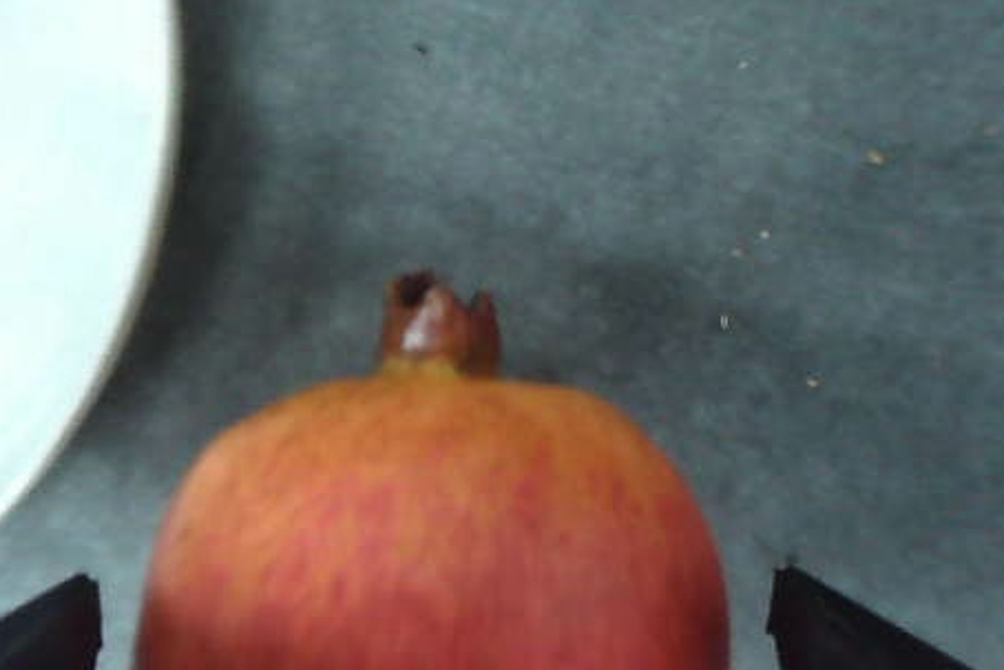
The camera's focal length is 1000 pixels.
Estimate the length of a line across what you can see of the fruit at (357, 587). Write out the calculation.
Physical size ≈ 6.7 cm
Opposite edges: (147, 587), (722, 587)
Size in the image = 722 - 147 = 575 px
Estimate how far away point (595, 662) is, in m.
0.101
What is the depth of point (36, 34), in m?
0.179
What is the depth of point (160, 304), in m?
0.180
